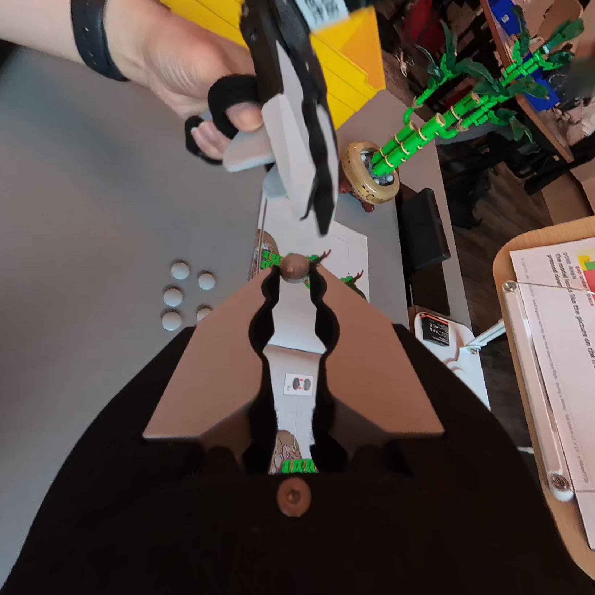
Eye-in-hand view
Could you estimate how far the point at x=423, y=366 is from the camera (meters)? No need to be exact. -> 0.08 m
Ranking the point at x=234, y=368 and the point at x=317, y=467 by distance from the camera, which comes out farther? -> the point at x=317, y=467
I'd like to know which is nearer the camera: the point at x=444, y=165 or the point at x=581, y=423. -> the point at x=581, y=423
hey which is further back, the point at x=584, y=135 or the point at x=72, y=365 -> the point at x=584, y=135
